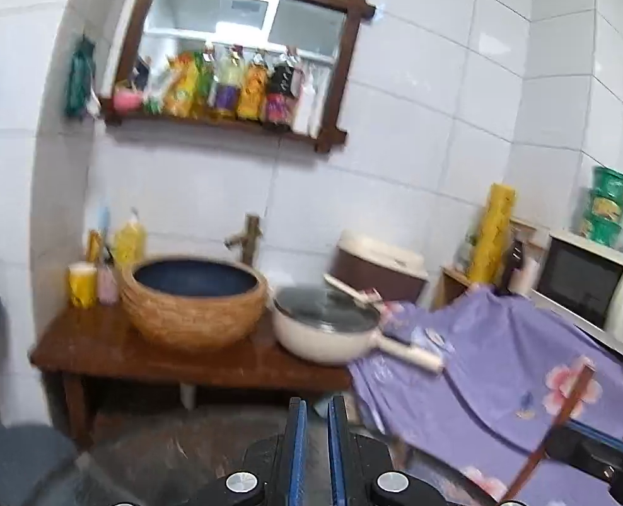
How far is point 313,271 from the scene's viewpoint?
4.364 feet

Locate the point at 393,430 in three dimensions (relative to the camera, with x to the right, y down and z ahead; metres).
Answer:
(0.200, 0.425, 0.849)

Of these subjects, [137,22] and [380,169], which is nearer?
[137,22]

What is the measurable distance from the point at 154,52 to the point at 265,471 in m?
1.281

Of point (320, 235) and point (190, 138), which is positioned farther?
point (320, 235)

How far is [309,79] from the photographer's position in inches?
43.18

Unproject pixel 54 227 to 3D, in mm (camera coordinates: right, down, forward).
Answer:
(-664, -89, 846)

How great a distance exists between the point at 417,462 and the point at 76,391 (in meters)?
0.788

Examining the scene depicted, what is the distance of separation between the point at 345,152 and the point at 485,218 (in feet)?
1.801

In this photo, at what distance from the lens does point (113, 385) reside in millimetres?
1005

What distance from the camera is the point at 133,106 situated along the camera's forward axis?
97.1 centimetres

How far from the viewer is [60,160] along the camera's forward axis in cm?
81.5

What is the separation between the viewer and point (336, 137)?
118.8 cm

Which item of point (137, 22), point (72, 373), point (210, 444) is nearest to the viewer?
point (210, 444)

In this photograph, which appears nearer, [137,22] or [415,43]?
[137,22]

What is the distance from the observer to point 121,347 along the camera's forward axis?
2.709ft

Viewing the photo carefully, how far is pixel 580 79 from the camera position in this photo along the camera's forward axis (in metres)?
1.036

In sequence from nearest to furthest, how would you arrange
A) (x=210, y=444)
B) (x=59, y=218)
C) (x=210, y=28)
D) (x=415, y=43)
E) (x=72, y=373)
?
1. (x=210, y=444)
2. (x=72, y=373)
3. (x=59, y=218)
4. (x=210, y=28)
5. (x=415, y=43)

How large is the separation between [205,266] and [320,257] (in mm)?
400

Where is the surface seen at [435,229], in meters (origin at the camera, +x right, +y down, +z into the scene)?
(0.465, -0.098, 1.409)

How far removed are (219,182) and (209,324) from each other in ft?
1.704

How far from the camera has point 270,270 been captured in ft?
4.240

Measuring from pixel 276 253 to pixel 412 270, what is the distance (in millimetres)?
444
